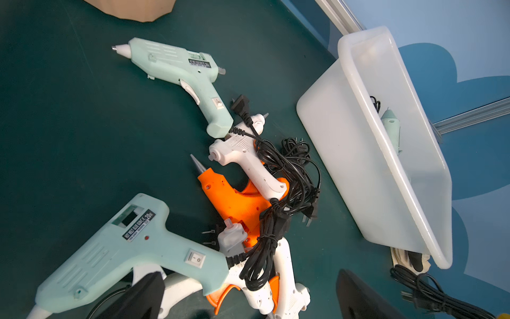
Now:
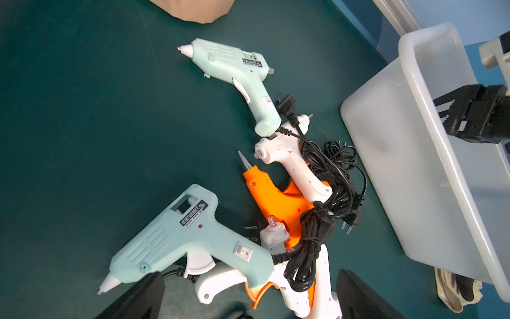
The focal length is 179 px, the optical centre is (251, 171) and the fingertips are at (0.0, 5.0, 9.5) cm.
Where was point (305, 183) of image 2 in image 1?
[260, 182]
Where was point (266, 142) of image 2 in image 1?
[220, 144]
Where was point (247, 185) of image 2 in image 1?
[203, 188]
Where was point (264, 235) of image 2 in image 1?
[221, 238]
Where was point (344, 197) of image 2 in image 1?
[301, 192]
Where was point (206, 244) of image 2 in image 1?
[154, 256]
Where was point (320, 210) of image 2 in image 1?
[275, 207]
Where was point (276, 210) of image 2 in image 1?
[234, 211]
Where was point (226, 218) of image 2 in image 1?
[180, 225]
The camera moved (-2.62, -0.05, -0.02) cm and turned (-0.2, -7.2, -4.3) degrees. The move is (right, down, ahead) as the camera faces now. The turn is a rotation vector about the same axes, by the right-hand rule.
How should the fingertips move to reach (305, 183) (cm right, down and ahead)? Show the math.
Same point in image 1: (260, 182)
Lens distortion: small
With the camera's turn undone = (260, 182) rotated by (0.2, 7.2, 4.3) degrees = (282, 183)
Parallax in x = 282 − 305 = -23 px
Pixels from centre = 282 − 251 = 31 px
Depth = (focal length × move right − pixels from centre × move ahead) / parallax = (179 × (-2.62) − 31 × (-0.02)) / (-23) = (-468.98 − (-0.62)) / (-23) = -468.36 / (-23) = 20.4 cm
Right of the camera = (x − centre x) × depth / focal length = (305 − 251) × 20.4 / 179 = 6.2 cm
Down from the camera = (y − centre y) × depth / focal length = (183 − 171) × 20.4 / 179 = 1.4 cm
Offset = (right, down, depth) − fingertips = (6.2, 1.4, 20.4) − (0.0, 5.0, 9.5) = (6.2, -3.6, 10.9) cm
Between the fingers? no
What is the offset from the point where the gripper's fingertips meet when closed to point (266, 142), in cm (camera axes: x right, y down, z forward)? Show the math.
Same point in image 1: (220, 144)
Lens distortion: small
With the camera's turn undone = (220, 144) rotated by (0.2, 7.2, 4.3) degrees = (245, 142)
Parallax in x = 245 − 266 = -21 px
Pixels from centre = 245 − 251 = -6 px
Depth = (focal length × move right − pixels from centre × move ahead) / parallax = (179 × (-2.62) − (-6) × (-0.02)) / (-21) = (-468.98 − 0.12) / (-21) = -469.1 / (-21) = 22.3 cm
Right of the camera ≈ 1.9 cm
Down from the camera ≈ -3.4 cm
Offset = (right, down, depth) − fingertips = (1.9, -3.4, 22.3) − (0.0, 5.0, 9.5) = (1.9, -8.4, 12.8) cm
Between the fingers? no
